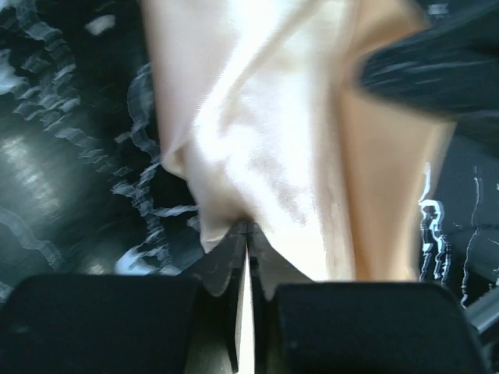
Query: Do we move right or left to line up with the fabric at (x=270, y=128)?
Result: Right, judging by the image.
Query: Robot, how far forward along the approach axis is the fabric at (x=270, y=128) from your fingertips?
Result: Roughly 31 millimetres.
